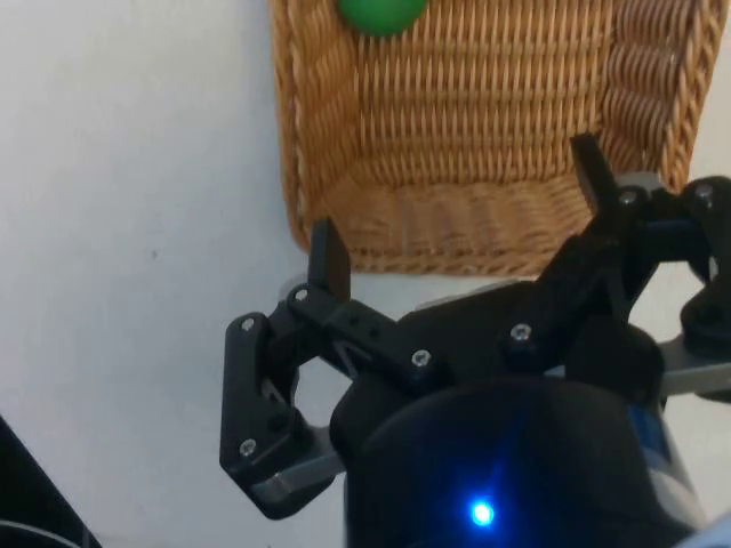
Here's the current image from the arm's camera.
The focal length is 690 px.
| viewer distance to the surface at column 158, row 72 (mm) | 375 |
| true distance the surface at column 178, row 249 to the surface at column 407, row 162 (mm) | 159 |
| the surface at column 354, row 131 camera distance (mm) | 382 |
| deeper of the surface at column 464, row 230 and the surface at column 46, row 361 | surface at column 46, row 361 |
